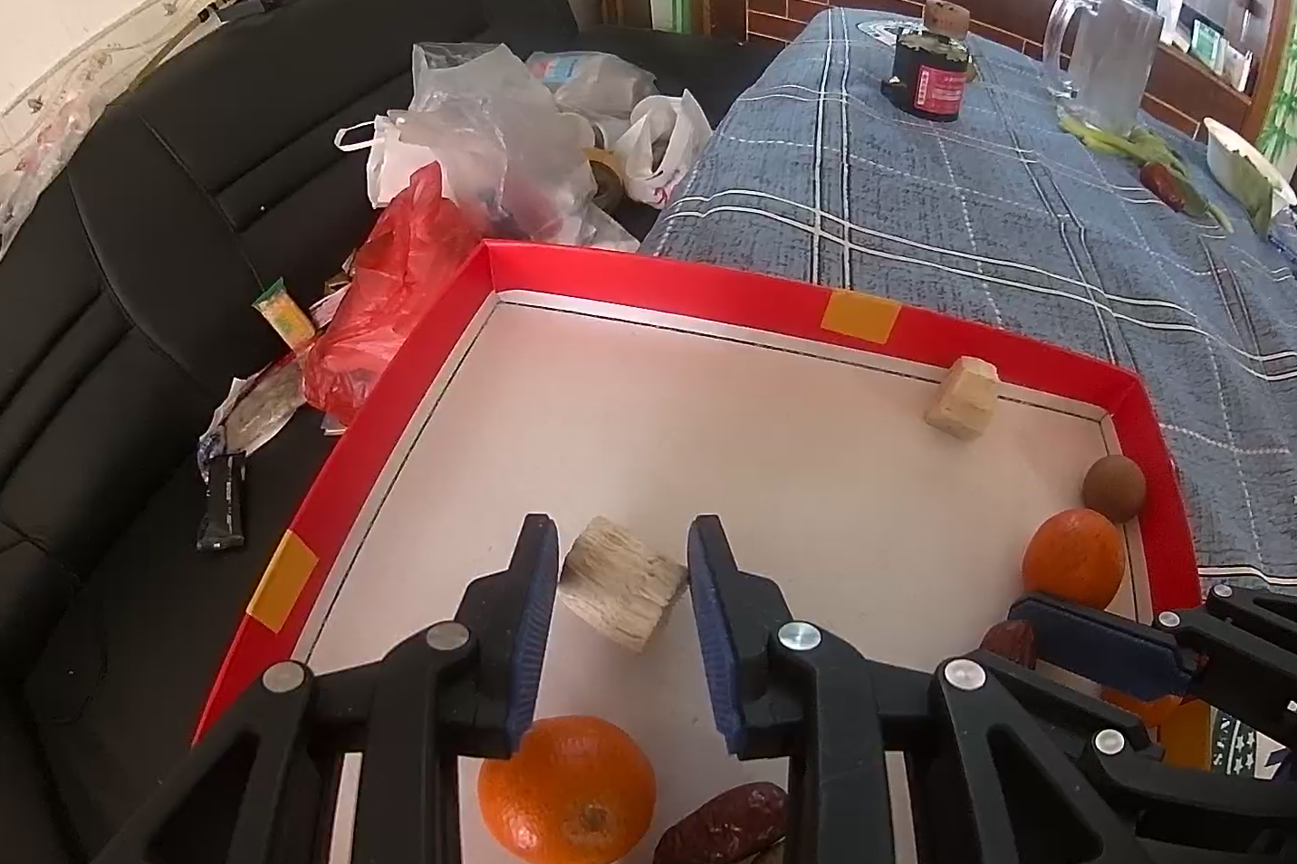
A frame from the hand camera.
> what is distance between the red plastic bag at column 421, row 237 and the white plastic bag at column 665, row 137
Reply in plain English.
17.4 in or so.
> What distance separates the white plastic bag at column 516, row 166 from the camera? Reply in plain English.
Close to 23.1 in.
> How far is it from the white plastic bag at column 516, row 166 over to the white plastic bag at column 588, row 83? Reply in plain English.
They're about 12.5 in apart.
